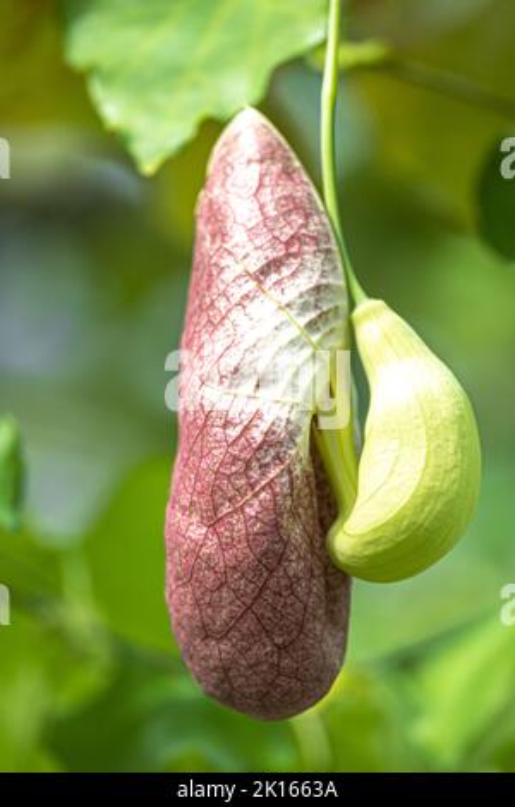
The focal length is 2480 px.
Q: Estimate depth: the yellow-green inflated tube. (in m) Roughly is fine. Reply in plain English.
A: About 0.51 metres from the camera.
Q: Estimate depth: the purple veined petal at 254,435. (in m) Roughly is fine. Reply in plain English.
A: About 0.52 metres from the camera.
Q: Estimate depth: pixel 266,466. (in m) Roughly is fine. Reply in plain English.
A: About 0.52 metres from the camera.
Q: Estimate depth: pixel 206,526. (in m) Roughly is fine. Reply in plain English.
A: About 0.52 metres from the camera.
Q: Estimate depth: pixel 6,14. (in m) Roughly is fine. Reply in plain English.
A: About 0.71 metres from the camera.
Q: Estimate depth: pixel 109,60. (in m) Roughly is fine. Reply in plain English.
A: About 0.64 metres from the camera.
